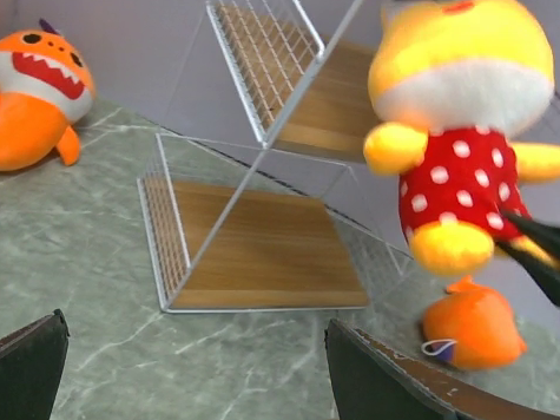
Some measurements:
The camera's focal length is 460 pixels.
To pick up the yellow leg at (x=449, y=249), how wide is it across?
A: 0.7 cm
B: 2.9 cm
C: 1.4 cm
B
Find the real distance, not the image one, between the yellow toy at (x=460, y=78) and the yellow leg at (x=449, y=249).
A: 19.2 cm
B: 77.3 cm
C: 9.6 cm
D: 38.5 cm
C
